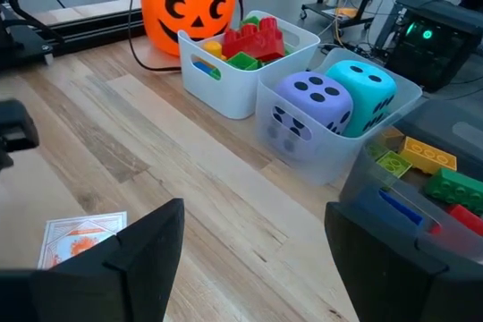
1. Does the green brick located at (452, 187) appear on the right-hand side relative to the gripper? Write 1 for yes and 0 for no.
1
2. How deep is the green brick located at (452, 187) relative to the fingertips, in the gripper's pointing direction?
approx. 20.5 cm
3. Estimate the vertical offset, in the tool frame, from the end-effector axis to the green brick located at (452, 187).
down: 8.8 cm
